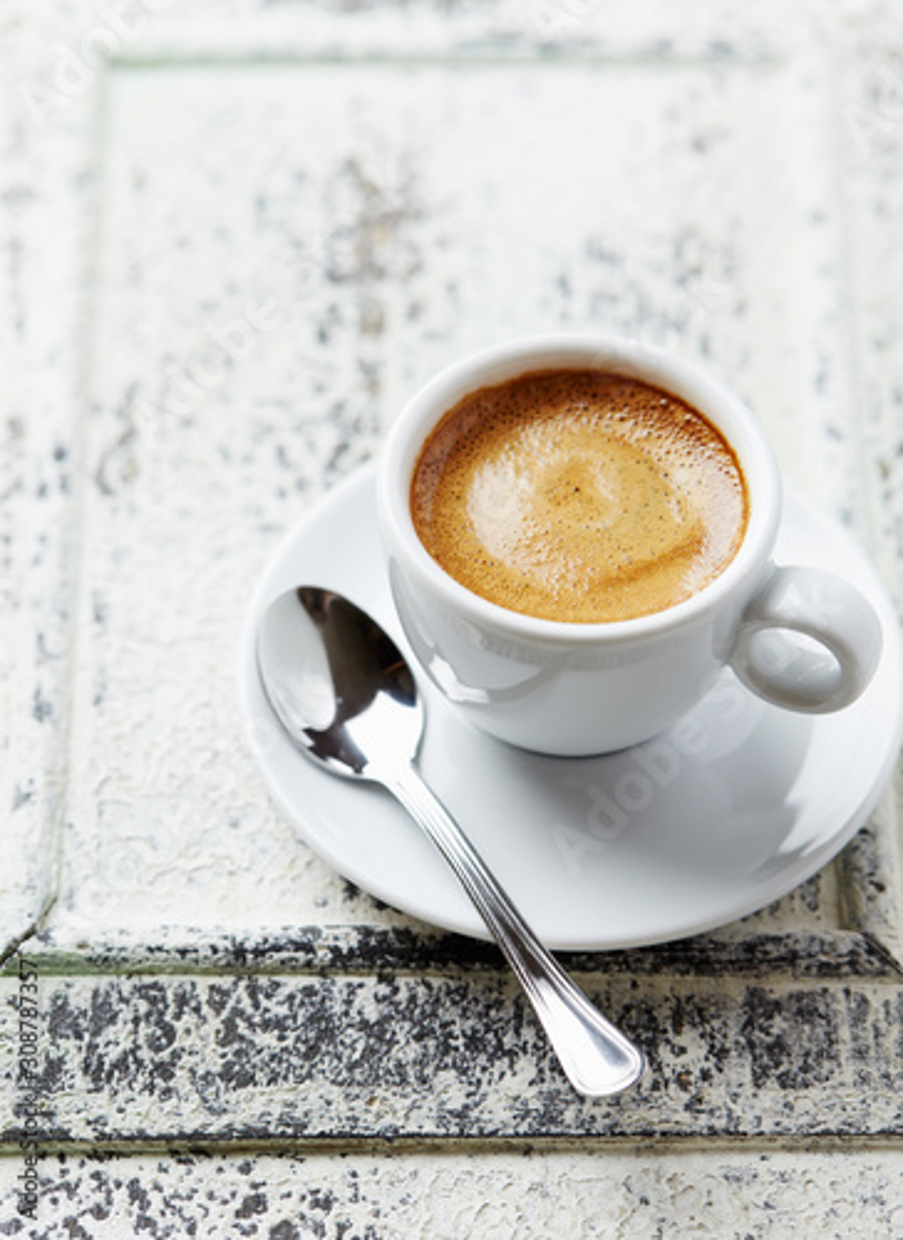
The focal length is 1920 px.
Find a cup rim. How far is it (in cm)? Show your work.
Location: (576, 358)
Edge pixels: (383, 457), (780, 492)
Size in the image = √((780 − 383)² + (492 − 457)²) = 399 px
Real size ≈ 6.8 cm
Distance from the camera = focal length × real size / size in the image = 1920 × 6.8 / 399 = 32.7 cm
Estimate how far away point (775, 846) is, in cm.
32.9
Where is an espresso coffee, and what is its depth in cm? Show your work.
Location: (579, 497)
Edge pixels: (413, 482), (745, 512)
Size in the image = √((745 − 413)² + (512 − 482)²) = 333 px
Real size ≈ 5.8 cm
Distance from the camera = focal length × real size / size in the image = 1920 × 5.8 / 333 = 33.4 cm
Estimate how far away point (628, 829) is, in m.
0.333
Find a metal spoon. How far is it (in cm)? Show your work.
Location: (383, 745)
Edge pixels: (279, 601), (621, 1087)
Size in the image = √((621 − 279)² + (1087 − 601)²) = 594 px
Real size ≈ 10.6 cm
Distance from the camera = focal length × real size / size in the image = 1920 × 10.6 / 594 = 34.3 cm
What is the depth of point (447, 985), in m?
0.337
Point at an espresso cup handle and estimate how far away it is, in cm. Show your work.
Location: (807, 641)
Edge pixels: (738, 631), (879, 653)
Size in the image = √((879 − 738)² + (653 − 631)²) = 143 px
Real size ≈ 2.4 cm
Distance from the camera = focal length × real size / size in the image = 1920 × 2.4 / 143 = 32.2 cm
